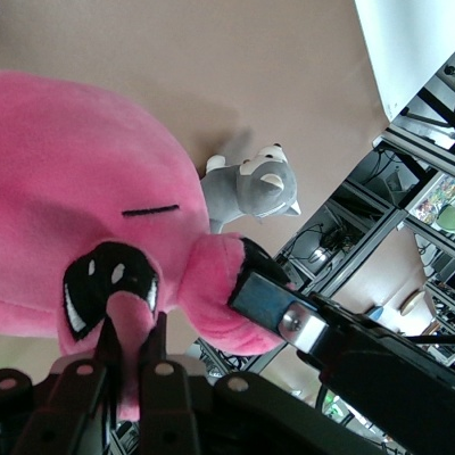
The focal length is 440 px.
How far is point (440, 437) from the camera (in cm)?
22.0
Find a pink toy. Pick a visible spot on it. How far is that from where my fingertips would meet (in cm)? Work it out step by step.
Where the fingertips would meet: pixel (135, 353), depth ≈ 16.4 cm
Pink toy: pixel (18, 204), depth ≈ 19.5 cm
Ahead = object depth − fingertip depth = 19.5 − 16.4 = 3.1 cm
Right of the fingertips ≈ -5.3 cm
Down from the fingertips ≈ -5.5 cm
Straight-line distance = √(ahead² + right² + down²) = √(3.1² + (-5.3)² + (-5.5)²) = 8.2 cm
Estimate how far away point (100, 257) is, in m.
0.17
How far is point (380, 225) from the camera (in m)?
1.75
